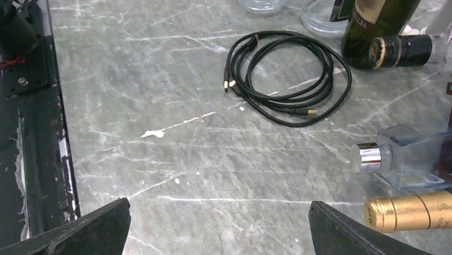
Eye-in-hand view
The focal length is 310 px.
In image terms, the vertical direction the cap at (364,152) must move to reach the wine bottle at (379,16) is up.
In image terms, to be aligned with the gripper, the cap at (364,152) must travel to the left.
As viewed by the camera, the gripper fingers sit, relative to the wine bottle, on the left.
